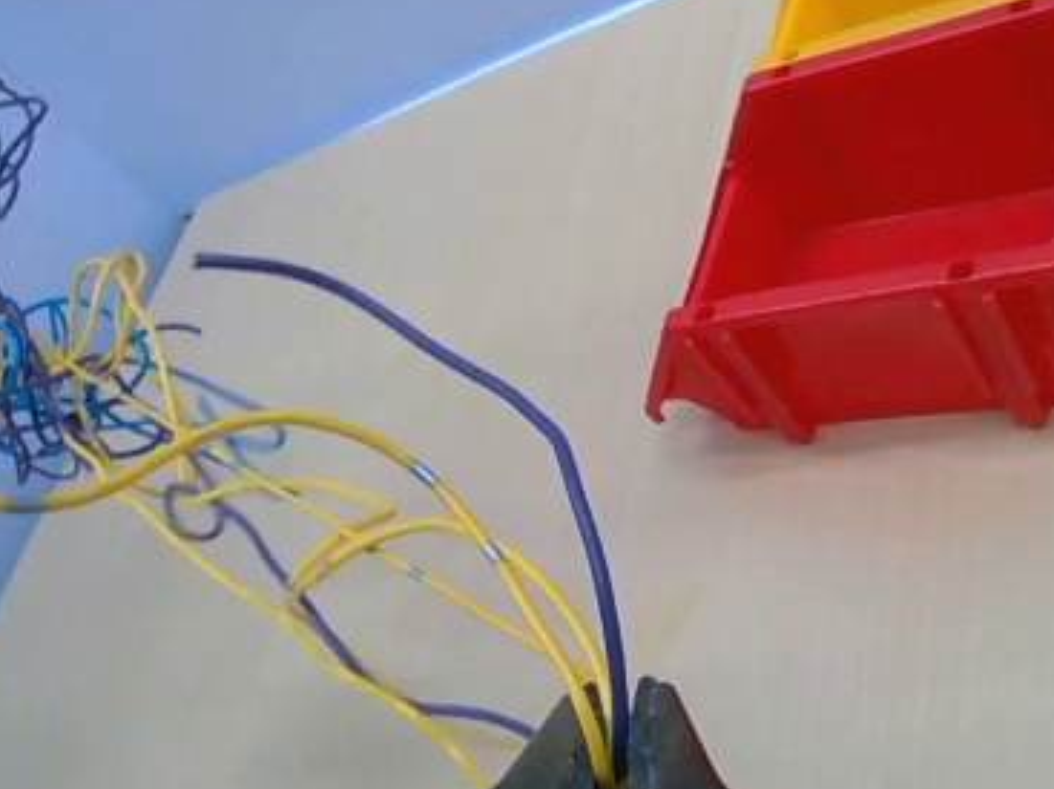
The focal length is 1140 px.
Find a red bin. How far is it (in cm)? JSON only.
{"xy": [926, 228], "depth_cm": 45.0}
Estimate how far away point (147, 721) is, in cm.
57.5
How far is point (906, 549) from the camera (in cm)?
38.7
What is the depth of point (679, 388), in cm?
42.8
